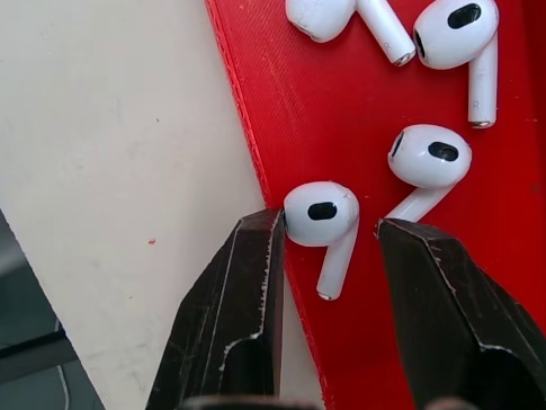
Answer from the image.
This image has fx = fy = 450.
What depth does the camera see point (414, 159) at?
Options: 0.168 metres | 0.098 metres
0.098 metres
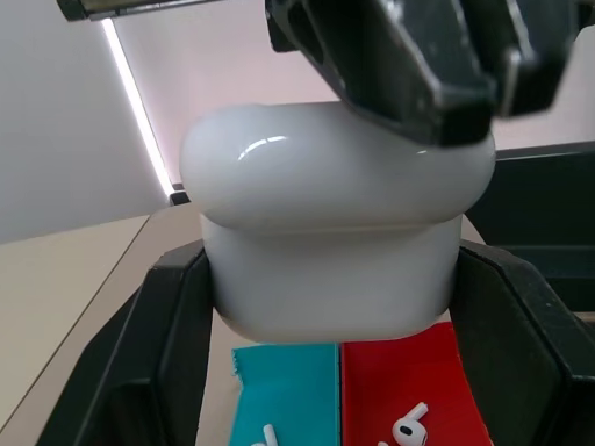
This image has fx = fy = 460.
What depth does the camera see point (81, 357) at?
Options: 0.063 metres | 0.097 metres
0.063 metres
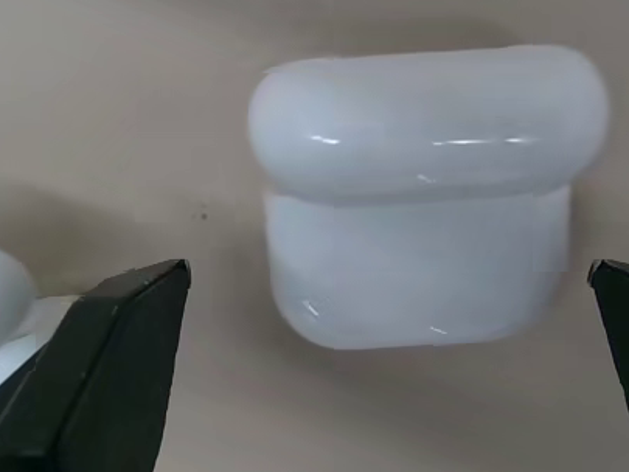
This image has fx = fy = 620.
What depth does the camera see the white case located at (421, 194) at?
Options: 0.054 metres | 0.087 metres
0.087 metres
